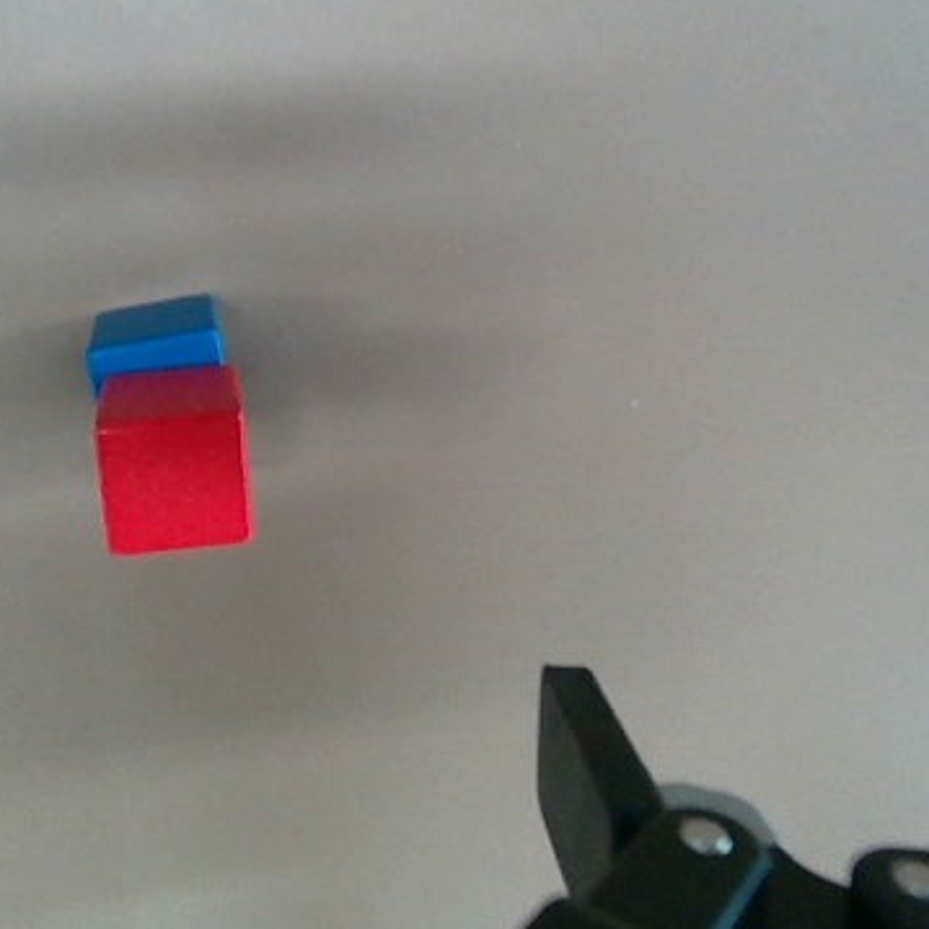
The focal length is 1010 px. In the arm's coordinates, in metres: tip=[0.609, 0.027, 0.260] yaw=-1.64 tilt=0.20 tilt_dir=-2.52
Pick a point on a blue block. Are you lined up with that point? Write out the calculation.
Blue block: pixel (166, 335)
Going straight down, the gripper lands at: (209, 325)
Gap right in the image ≈ -0.016 m
Gap up in the image ≈ -0.003 m
Image right, in the arm's axes = (cos(yaw), sin(yaw)) = (cos(-1.64), sin(-1.64)) = (-0.069, -0.998)
Image up, in the arm's axes = (-sin(yaw), cos(yaw)) = (0.998, -0.069)
Move = gap right * image right + gap up * image up = -0.016 * (-0.069, -0.998) + (-0.003) * (0.998, -0.069) = (-0.002, 0.016) m
Target = tip + move = (0.609, 0.027) + (-0.002, 0.016) = (0.607, 0.043) m
Distance to move = sqrt((-0.002)^2 + 0.016^2) = 0.016 m
Lined up (within 0.02 m)? 0.016 < 0.02, so yes
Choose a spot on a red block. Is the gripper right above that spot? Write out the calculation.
Red block: pixel (172, 446)
Going straight down, the gripper lands at: (209, 325)
Gap right in the image ≈ -0.015 m
Gap up in the image ≈ -0.024 m
Image right, in the arm's axes = (cos(yaw), sin(yaw)) = (cos(-1.64), sin(-1.64)) = (-0.069, -0.998)
Image up, in the arm's axes = (-sin(yaw), cos(yaw)) = (0.998, -0.069)
Move = gap right * image right + gap up * image up = -0.015 * (-0.069, -0.998) + (-0.024) * (0.998, -0.069) = (-0.023, 0.017) m
Target = tip + move = (0.609, 0.027) + (-0.023, 0.017) = (0.586, 0.044) m
Distance to move = sqrt((-0.023)^2 + 0.017^2) = 0.029 m
Lined up (within 0.02 m)? 0.029 >= 0.02, so no
